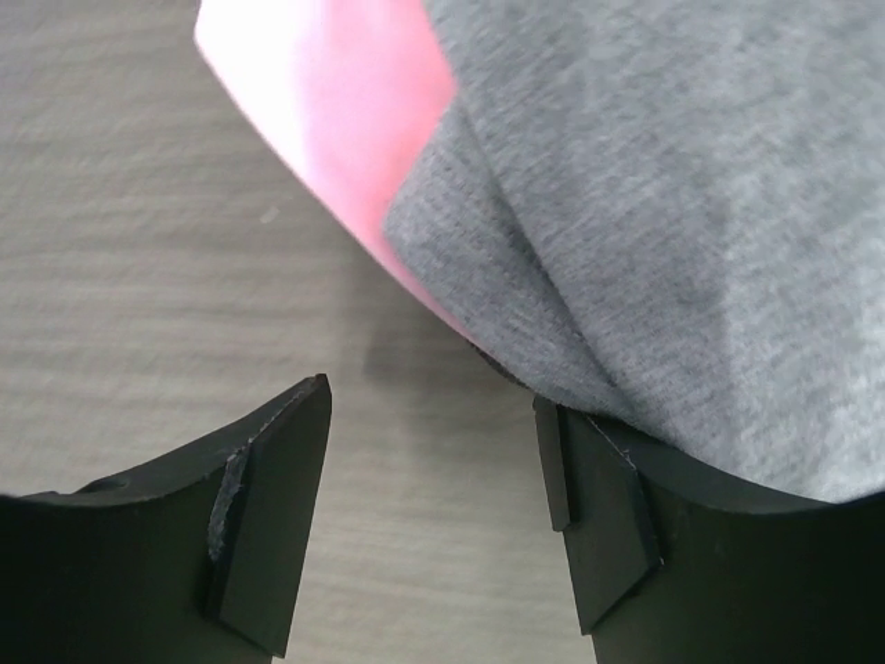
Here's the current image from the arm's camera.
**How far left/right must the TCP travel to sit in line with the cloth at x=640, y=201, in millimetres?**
37 right

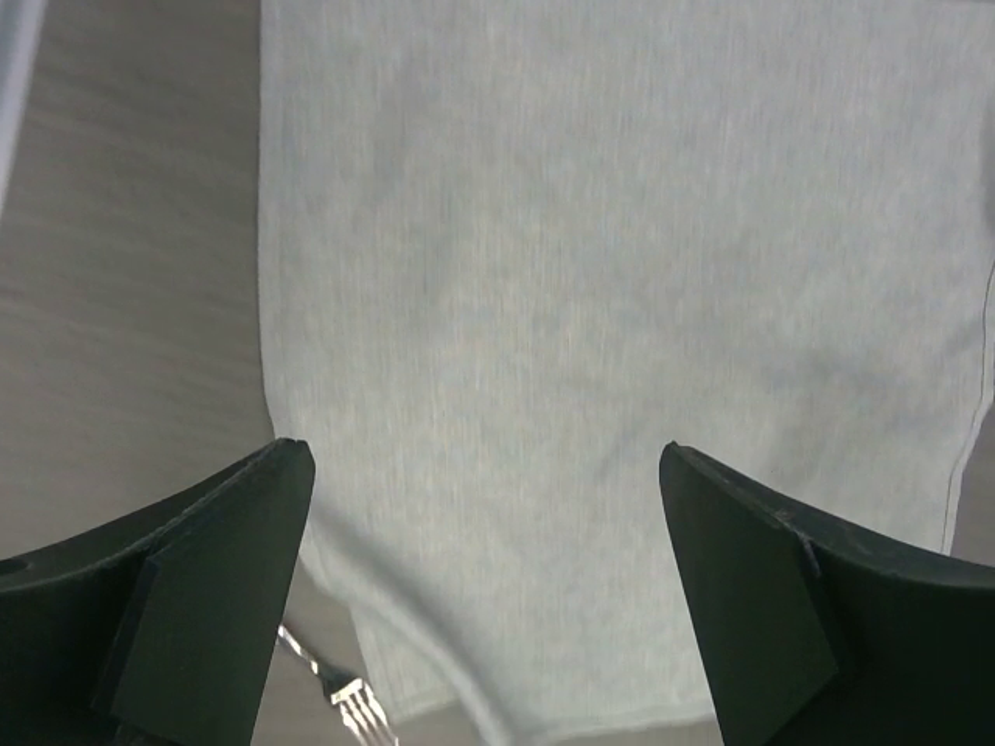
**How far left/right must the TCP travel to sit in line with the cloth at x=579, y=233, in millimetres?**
51 right

